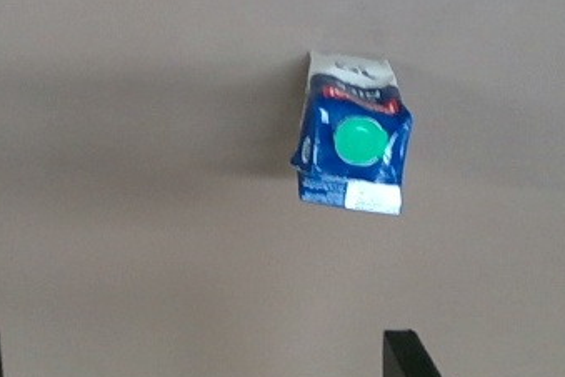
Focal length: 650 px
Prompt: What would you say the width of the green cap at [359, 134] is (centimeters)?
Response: 3.6 centimeters

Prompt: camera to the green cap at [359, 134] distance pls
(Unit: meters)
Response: 0.440 meters

